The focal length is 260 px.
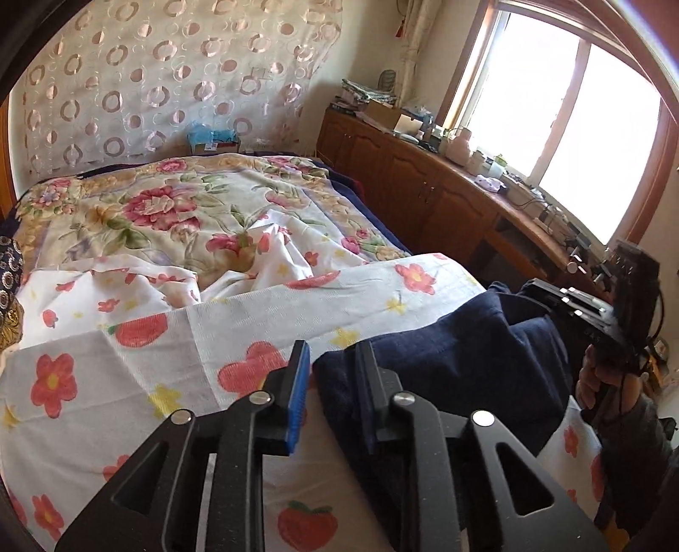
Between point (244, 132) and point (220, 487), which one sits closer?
point (220, 487)

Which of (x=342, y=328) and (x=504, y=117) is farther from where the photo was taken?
(x=504, y=117)

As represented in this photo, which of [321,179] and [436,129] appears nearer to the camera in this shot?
[321,179]

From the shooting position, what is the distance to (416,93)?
4.720 feet

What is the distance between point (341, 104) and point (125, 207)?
1.62m

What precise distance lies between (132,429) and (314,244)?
603 mm

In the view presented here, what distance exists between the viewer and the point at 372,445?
66 mm

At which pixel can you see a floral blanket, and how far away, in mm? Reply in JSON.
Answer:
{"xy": [170, 204], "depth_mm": 670}

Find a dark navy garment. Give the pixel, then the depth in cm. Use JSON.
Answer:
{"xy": [450, 357], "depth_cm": 17.4}

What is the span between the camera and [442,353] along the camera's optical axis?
0.18m

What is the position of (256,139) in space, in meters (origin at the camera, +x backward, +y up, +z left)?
(-1.550, 1.005, 0.525)

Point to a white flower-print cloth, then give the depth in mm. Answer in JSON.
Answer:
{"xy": [127, 374], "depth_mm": 129}

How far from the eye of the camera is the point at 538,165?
1038 mm

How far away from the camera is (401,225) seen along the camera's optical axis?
56.58 inches

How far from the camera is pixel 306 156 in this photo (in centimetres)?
188.1

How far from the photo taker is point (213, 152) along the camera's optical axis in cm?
126.0

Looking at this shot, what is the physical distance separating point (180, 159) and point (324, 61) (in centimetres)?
125.8

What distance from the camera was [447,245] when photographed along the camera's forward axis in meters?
1.23

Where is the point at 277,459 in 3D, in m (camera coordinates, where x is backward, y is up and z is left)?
(-0.127, -0.102, 0.032)

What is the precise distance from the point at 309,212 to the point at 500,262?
1.02 m
